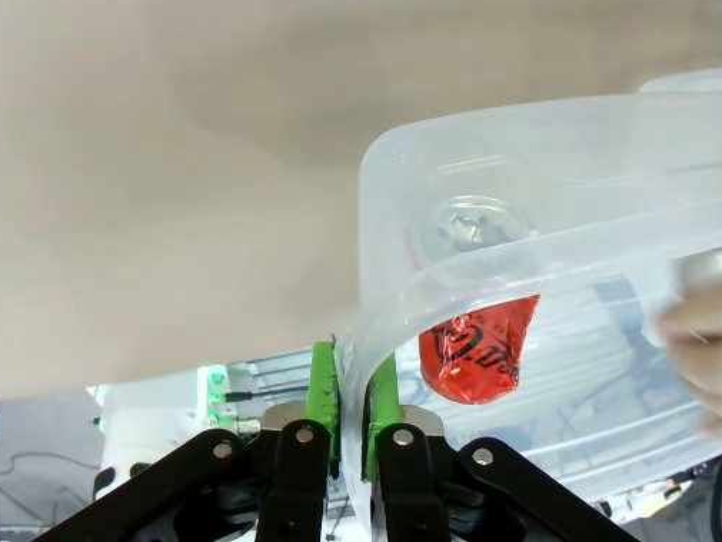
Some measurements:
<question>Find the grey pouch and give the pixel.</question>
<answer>Not in frame</answer>
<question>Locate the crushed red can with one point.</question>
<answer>481,349</answer>
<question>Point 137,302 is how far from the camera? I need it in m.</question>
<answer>0.387 m</answer>
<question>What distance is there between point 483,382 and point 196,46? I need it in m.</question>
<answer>0.239 m</answer>
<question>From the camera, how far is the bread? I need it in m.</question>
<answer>Can't see any bread</answer>
